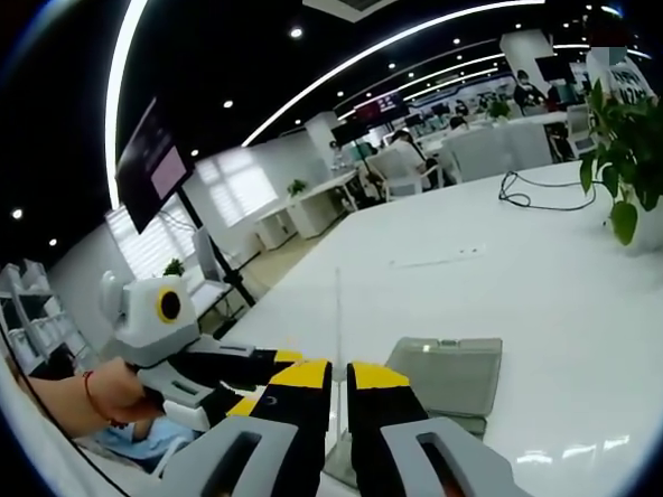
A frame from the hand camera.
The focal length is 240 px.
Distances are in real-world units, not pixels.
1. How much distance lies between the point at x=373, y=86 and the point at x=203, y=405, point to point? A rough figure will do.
Roughly 653 centimeters.
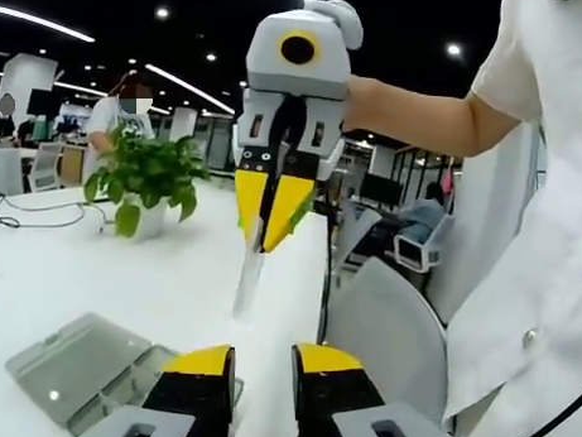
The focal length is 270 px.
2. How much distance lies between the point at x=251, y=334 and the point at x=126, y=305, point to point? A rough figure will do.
Roughly 22 centimeters.
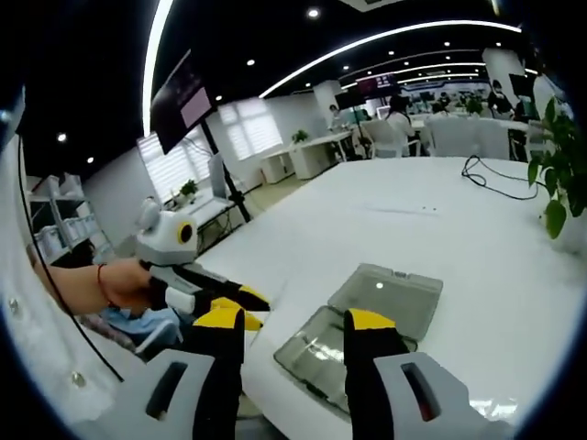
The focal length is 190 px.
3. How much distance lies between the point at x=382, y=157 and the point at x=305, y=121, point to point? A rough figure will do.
Roughly 480 centimeters.
